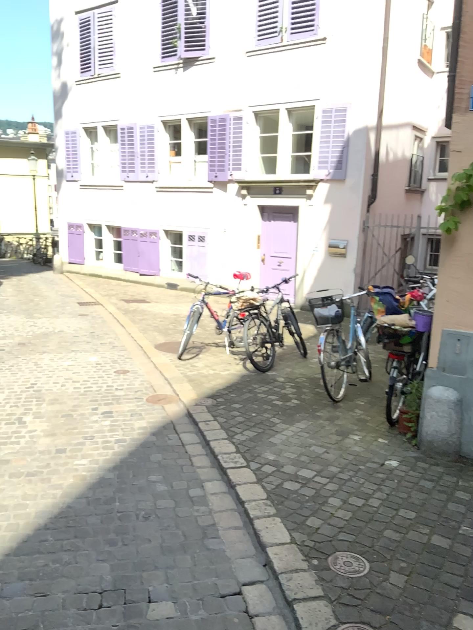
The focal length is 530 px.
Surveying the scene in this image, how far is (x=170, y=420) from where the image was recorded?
425 centimetres

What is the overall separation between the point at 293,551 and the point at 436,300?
7.01 feet

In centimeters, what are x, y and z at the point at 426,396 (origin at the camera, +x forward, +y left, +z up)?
(381, -136, -60)

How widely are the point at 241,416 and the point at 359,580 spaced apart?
84.4 inches

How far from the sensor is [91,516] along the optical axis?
111 inches

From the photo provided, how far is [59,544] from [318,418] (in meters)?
2.42

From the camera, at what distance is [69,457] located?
3.56 m

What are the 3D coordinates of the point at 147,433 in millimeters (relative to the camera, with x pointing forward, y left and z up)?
(3998, 680, -911)

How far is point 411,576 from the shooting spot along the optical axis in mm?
2367

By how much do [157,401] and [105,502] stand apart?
1759mm

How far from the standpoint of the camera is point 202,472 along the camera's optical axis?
11.1ft

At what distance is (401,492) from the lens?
3188 mm

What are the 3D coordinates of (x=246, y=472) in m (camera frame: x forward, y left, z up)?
(3.37, -0.06, -1.02)

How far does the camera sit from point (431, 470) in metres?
3.55

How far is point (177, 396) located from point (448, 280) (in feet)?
8.32

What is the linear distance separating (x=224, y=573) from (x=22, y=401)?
2.96 metres

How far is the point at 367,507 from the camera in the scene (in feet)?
9.75

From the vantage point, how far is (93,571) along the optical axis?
2.37 metres
